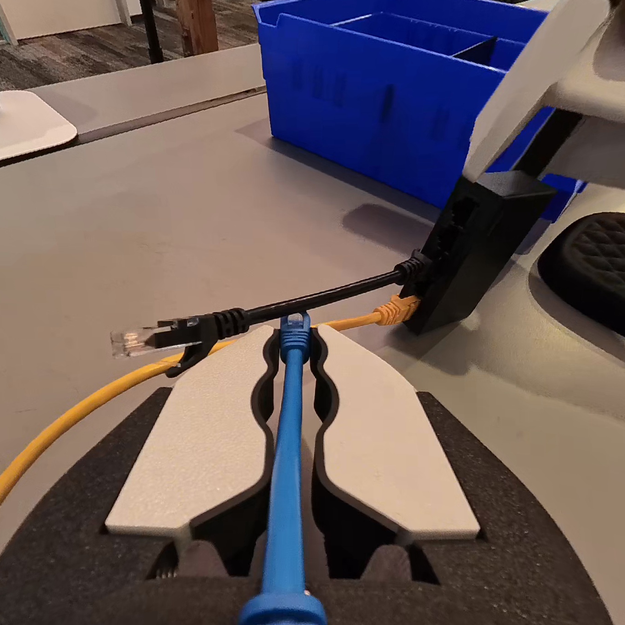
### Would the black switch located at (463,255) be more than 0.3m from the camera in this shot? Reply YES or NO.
NO.

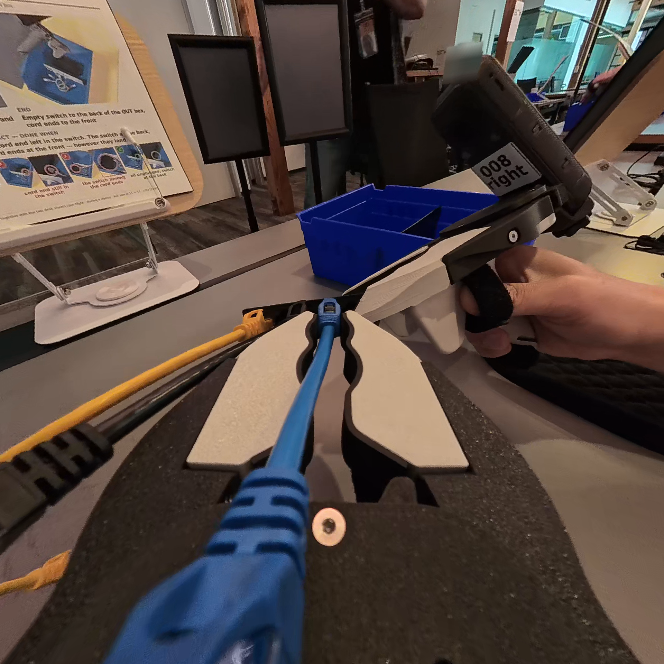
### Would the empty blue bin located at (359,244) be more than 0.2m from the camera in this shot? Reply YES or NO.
YES.

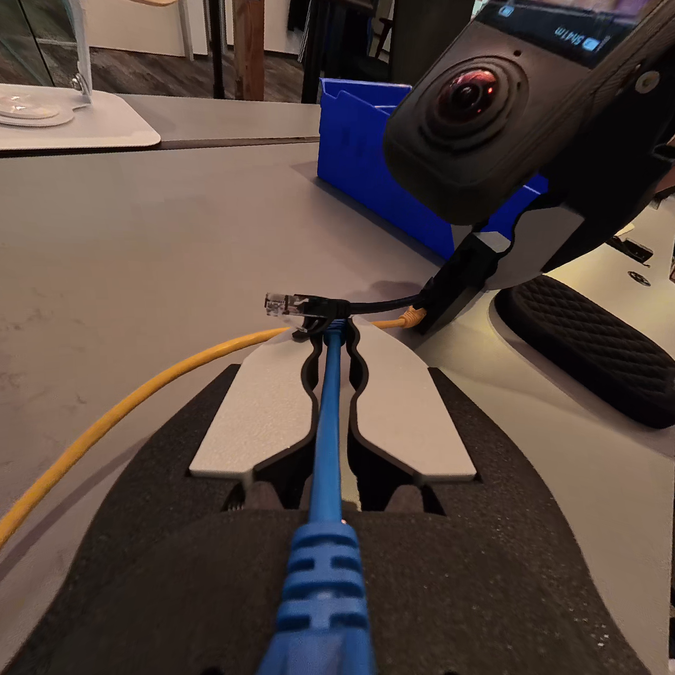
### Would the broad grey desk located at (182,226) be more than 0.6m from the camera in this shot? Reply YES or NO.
NO.

